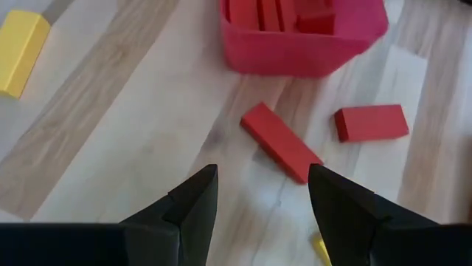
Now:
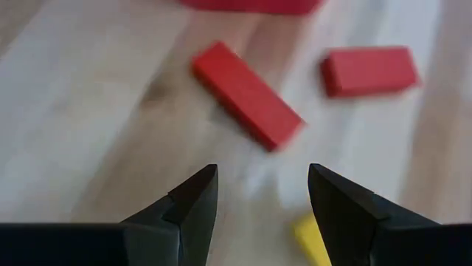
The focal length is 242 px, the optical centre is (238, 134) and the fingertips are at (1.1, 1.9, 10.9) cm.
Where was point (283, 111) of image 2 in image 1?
[306, 152]
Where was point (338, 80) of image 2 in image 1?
[346, 129]
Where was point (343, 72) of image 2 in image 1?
[350, 123]
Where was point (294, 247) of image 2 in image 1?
[318, 257]
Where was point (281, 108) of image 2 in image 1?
[304, 150]
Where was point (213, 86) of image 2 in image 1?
[257, 137]
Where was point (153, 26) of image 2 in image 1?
[212, 88]
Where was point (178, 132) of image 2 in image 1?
[231, 169]
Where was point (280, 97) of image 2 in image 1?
[304, 143]
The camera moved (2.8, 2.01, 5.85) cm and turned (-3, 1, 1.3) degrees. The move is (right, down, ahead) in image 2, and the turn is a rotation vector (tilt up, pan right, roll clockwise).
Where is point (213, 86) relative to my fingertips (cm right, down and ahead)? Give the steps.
Match in image 1: (257, 137)
Lens distortion: small
Corrected for the turn = (257, 137) rotated by (3, -1, -1.3) degrees = (253, 124)
Shift in x = 253 - 213 = 40 px
Pixels from centre = 253 - 238 = 15 px
Depth = (focal length * move right - pixels from centre * move ahead) / shift = (242 * 2.8 - 15 * 5.85) / 40 = (677.6 - 87.75) / 40 = 589.85 / 40 = 14.7 cm
Right of the camera = (x - centre x) * depth / focal length = (213 - 238) * 14.7 / 242 = -1.5 cm
Down from the camera = (y - centre y) * depth / focal length = (86 - 134) * 14.7 / 242 = -2.9 cm
From the fingertips = (right, down, depth) - fingertips = (-1.5, -2.9, 14.7) - (1.1, 1.9, 10.9) = (-2.6, -4.8, 3.8) cm
Between the fingers? no
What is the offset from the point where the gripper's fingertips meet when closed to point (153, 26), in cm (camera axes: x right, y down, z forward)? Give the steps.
Match in image 1: (212, 88)
Lens distortion: small
Corrected for the turn = (212, 88) rotated by (3, -1, -1.3) degrees = (206, 75)
Shift in x = 206 - 153 = 53 px
Pixels from centre = 206 - 238 = -32 px
Depth = (focal length * move right - pixels from centre * move ahead) / shift = (242 * 2.8 - (-32) * 5.85) / 53 = (677.6 - (-187.2)) / 53 = 864.8 / 53 = 16.3 cm
Right of the camera = (x - centre x) * depth / focal length = (153 - 238) * 16.3 / 242 = -5.7 cm
Down from the camera = (y - centre y) * depth / focal length = (26 - 134) * 16.3 / 242 = -7.3 cm
From the fingertips = (right, down, depth) - fingertips = (-5.7, -7.3, 16.3) - (1.1, 1.9, 10.9) = (-6.8, -9.2, 5.4) cm
Between the fingers? no
